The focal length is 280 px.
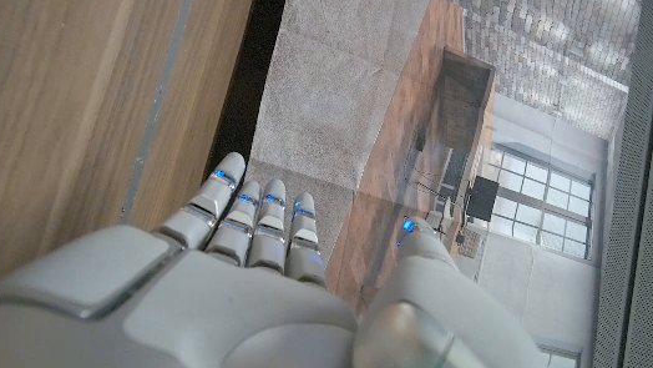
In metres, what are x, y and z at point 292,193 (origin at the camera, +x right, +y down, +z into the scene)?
(-0.059, 0.017, 0.472)

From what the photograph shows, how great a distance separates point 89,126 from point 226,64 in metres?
0.309

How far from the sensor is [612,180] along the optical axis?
636mm

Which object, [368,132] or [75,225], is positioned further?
[368,132]

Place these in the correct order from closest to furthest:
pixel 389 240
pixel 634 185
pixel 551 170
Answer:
1. pixel 389 240
2. pixel 551 170
3. pixel 634 185

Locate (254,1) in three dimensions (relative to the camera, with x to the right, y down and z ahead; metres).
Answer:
(-0.130, -0.302, 0.514)

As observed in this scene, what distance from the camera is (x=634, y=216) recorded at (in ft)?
3.555

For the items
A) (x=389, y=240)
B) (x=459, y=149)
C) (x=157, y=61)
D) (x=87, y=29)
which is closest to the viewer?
(x=87, y=29)

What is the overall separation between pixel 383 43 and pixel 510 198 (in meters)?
0.383

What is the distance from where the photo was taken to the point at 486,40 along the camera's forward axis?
58.6 cm

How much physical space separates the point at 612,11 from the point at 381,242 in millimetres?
732

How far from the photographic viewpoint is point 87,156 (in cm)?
17.7

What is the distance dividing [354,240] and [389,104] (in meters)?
0.242

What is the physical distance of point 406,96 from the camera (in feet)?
1.758

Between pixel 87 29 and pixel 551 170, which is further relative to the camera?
pixel 551 170

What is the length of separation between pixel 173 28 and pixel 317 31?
0.307 m

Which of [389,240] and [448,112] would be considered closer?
[389,240]

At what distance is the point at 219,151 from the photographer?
49.1 cm

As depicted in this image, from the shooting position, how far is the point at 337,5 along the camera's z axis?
518mm

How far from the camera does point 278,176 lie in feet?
1.536

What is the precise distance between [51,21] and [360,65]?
451 mm

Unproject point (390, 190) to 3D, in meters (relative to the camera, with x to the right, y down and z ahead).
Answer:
(0.118, 0.012, 0.515)

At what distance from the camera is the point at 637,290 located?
1.033 meters
